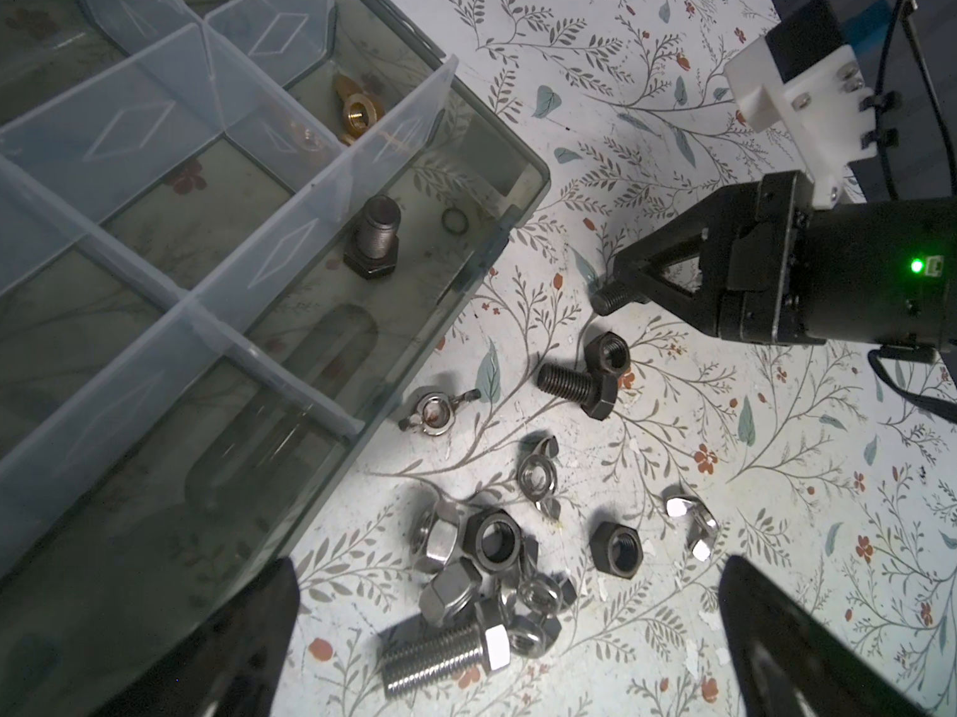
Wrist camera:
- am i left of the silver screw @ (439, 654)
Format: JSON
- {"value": false}
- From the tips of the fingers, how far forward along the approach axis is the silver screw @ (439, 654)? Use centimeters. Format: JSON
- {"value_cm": 3.4}
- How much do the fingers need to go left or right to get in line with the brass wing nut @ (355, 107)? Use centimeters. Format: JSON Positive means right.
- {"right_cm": -7.7}
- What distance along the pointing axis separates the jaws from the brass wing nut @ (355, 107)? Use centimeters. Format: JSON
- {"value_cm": 18.0}
